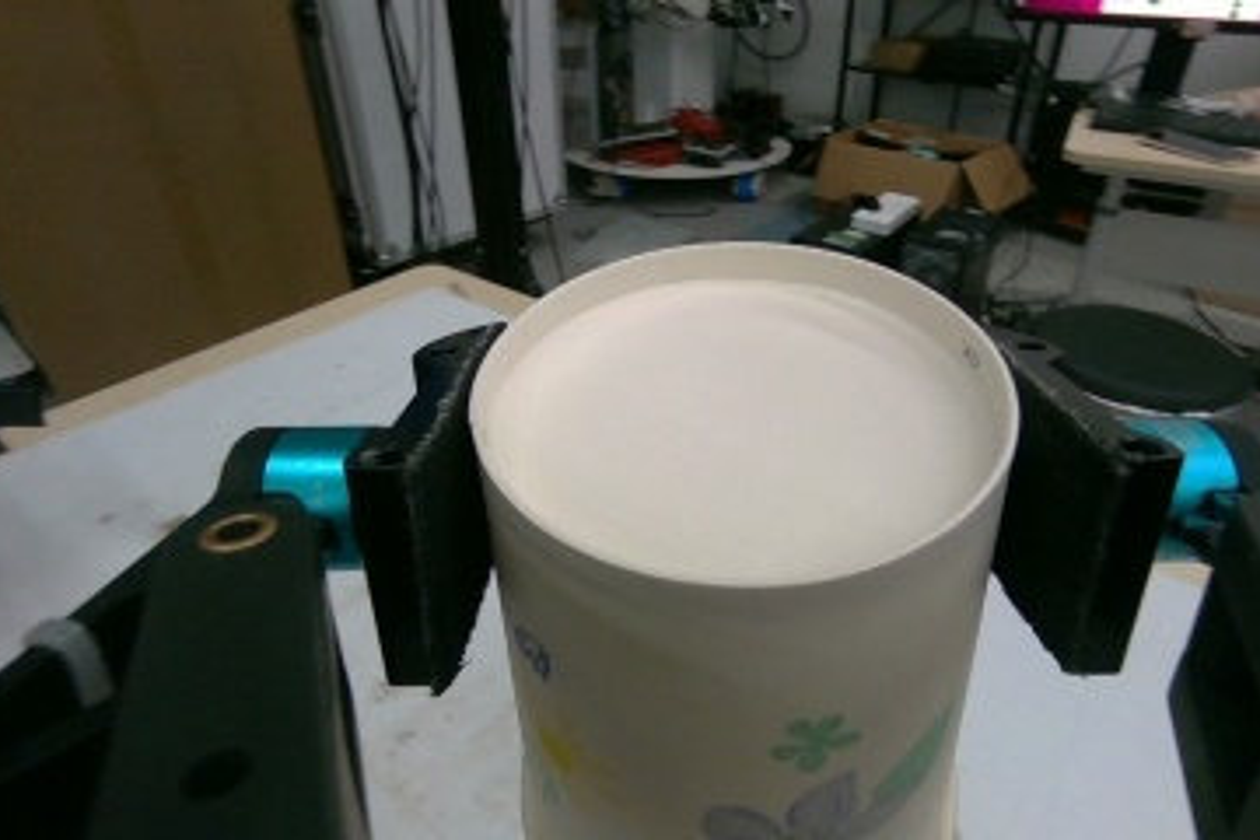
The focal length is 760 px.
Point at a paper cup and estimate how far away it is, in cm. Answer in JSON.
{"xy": [747, 411], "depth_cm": 8.3}
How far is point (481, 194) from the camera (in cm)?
154.4
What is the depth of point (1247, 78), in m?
2.27
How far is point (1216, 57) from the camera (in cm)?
231.2
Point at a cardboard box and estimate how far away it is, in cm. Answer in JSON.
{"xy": [974, 180], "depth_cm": 255.3}
